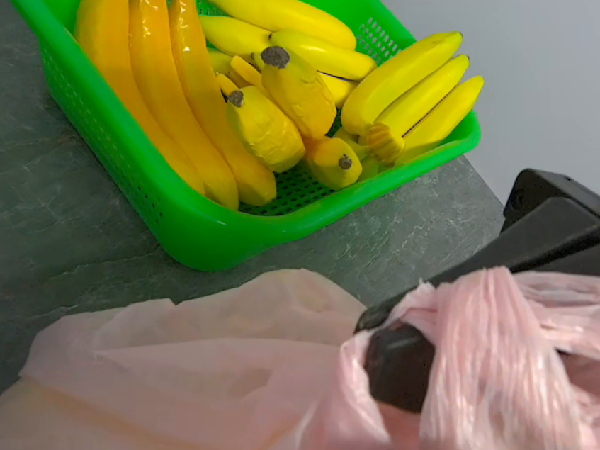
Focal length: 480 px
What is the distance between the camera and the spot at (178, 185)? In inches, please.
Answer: 10.9 in.
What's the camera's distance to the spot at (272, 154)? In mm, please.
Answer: 319 mm.
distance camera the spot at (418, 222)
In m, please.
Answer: 0.512 m.
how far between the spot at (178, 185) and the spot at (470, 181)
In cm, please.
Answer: 45.0 cm.
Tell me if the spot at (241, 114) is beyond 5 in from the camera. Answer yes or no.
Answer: Yes.
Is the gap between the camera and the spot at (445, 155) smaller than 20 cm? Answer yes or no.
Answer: No.
